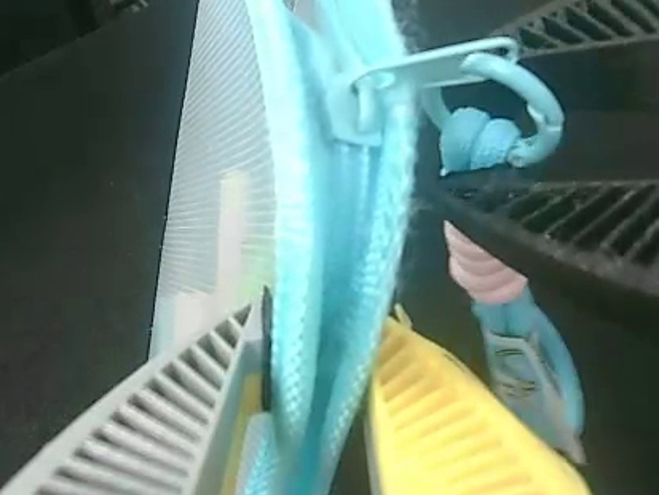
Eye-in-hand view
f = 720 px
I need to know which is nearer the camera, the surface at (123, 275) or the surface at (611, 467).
the surface at (611, 467)
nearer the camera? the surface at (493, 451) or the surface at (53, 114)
the surface at (493, 451)
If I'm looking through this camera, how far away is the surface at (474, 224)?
12.7 cm
